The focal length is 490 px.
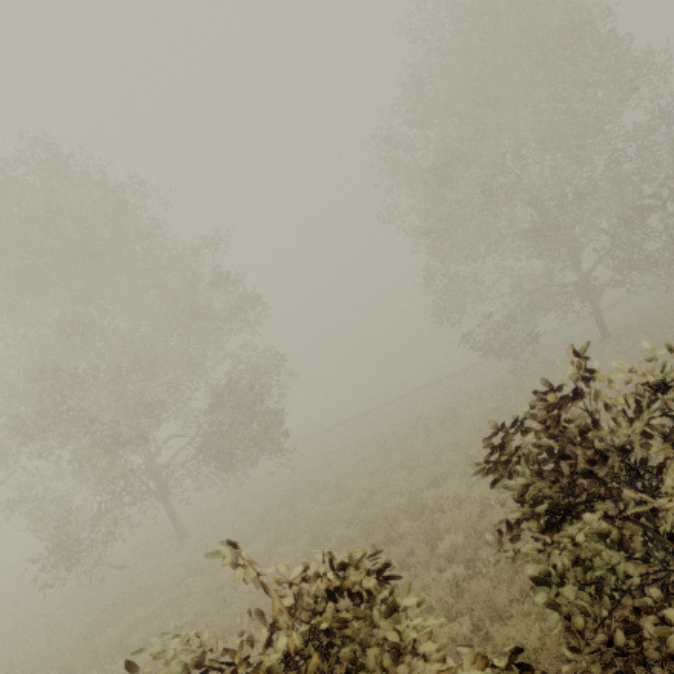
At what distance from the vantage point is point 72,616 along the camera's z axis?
48.3ft

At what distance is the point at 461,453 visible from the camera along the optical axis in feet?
50.8

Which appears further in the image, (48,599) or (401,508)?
(48,599)

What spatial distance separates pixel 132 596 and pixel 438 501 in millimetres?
9705

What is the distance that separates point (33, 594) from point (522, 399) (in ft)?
78.8

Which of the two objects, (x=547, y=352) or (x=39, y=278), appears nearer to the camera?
(x=39, y=278)

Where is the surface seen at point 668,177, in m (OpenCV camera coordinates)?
(13.23, -6.34, 20.25)

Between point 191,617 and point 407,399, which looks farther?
point 407,399

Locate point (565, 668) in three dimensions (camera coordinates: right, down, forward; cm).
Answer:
(196, 286, 424)

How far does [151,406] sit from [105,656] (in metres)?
8.05

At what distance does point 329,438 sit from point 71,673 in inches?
972

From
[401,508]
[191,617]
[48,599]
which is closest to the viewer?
[191,617]

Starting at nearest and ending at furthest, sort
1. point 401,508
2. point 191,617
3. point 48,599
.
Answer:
point 191,617 → point 401,508 → point 48,599

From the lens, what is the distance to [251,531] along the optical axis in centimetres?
1590

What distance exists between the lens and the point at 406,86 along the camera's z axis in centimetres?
2364

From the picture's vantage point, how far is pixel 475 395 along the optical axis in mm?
25373

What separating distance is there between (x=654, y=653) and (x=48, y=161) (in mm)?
20815

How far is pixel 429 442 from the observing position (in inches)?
747

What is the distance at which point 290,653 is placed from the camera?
2.84 m

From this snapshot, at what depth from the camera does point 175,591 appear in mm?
13076

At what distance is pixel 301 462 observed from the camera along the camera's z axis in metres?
28.8
